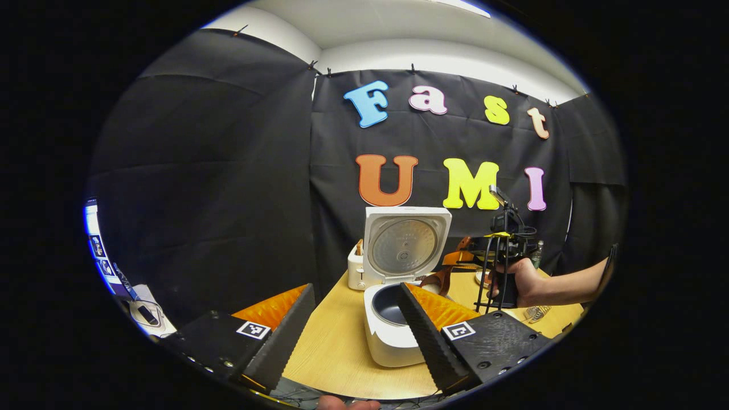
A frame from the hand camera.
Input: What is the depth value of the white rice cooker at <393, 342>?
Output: 9.0 inches
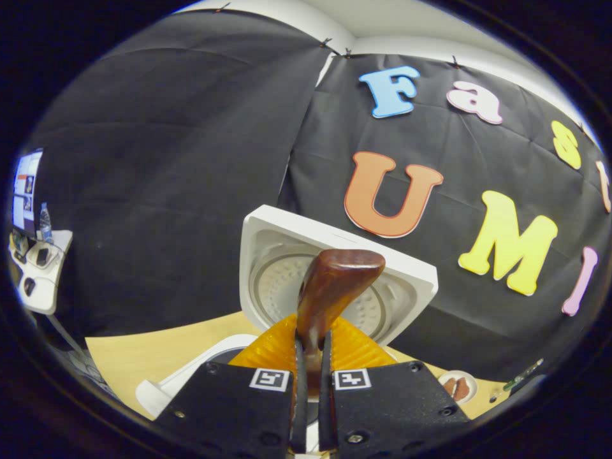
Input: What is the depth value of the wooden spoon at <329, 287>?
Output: 3.2 inches
